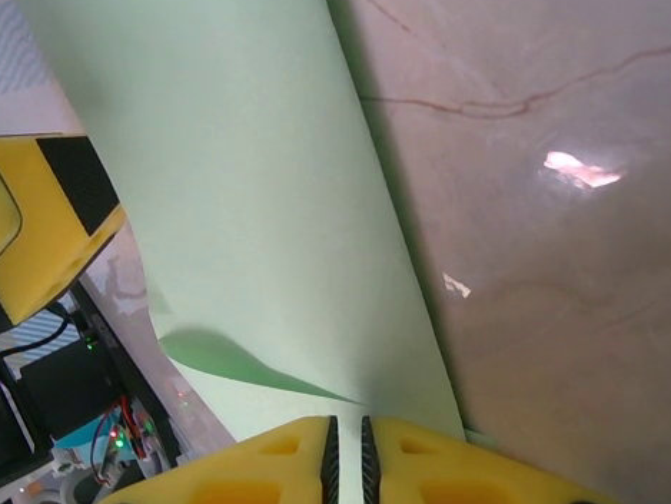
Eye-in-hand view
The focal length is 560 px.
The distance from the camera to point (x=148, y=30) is 4 in.
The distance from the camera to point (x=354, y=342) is 3 in.
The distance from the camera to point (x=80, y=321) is 18 in.
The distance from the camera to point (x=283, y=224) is 3 in.
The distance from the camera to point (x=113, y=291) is 13 in.
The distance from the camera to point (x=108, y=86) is 4 in.
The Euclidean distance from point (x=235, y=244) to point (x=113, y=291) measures 10 in.
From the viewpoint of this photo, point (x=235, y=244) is 4 in away.
